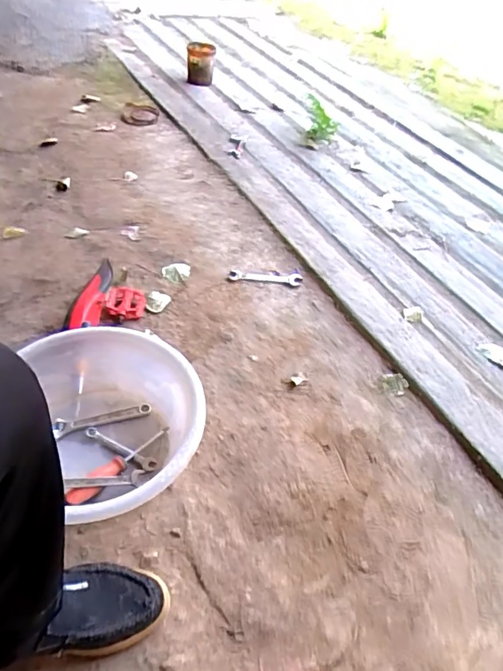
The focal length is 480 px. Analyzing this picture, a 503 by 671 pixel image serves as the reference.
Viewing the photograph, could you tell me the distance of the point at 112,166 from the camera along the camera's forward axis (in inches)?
60.36

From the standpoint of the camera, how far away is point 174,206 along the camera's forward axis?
4.411ft

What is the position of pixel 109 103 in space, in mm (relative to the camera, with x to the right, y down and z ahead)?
(-546, -892, 1833)

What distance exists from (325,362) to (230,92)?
55.49 inches

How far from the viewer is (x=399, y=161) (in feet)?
5.081

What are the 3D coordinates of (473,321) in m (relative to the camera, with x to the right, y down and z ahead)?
(0.512, -0.032, 1.099)

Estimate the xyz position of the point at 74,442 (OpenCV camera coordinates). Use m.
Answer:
(-0.303, 0.184, 0.816)

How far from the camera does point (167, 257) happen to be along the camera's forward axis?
1.208 metres

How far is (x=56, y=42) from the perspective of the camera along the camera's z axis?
2.203 meters

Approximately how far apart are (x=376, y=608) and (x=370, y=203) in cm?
104.3

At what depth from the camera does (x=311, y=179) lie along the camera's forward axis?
4.695ft

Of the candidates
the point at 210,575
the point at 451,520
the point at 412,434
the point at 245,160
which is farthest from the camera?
the point at 245,160

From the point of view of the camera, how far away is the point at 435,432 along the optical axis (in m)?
0.891

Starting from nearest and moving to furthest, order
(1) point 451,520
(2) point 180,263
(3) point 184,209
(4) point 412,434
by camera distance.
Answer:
(1) point 451,520, (4) point 412,434, (2) point 180,263, (3) point 184,209

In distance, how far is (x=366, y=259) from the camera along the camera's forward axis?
1.208 meters

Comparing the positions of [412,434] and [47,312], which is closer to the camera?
[412,434]

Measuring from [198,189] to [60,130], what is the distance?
0.632 m

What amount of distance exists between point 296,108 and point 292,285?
3.221ft

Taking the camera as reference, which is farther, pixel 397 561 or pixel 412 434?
pixel 412 434

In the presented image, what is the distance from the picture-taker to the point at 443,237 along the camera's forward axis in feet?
4.239

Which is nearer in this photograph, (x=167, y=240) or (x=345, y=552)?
(x=345, y=552)

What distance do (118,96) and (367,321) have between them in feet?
4.574

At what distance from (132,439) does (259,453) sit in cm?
22.4
